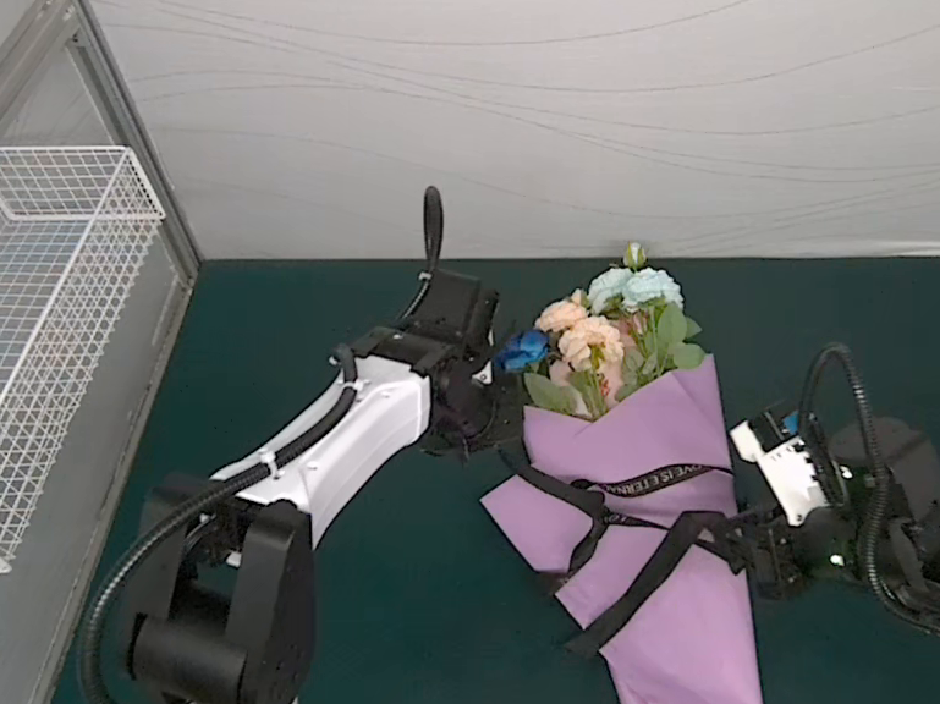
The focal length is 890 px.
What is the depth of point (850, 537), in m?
0.666
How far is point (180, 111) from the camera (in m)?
1.074
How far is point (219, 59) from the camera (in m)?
1.028
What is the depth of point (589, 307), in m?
1.145
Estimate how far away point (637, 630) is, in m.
0.854
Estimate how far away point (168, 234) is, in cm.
119.2
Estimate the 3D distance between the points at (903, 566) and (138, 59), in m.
0.971
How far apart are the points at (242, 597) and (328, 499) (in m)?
0.082
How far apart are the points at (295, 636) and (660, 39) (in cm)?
76.1
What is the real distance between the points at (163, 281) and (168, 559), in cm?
85.0
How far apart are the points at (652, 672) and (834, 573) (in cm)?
25.5
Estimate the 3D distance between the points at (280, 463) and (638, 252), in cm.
70.7
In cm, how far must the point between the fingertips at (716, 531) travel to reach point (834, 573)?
13.5
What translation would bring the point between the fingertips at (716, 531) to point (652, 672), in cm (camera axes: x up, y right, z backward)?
-14.8, -5.3, -5.9
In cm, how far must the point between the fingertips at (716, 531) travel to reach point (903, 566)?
21.0
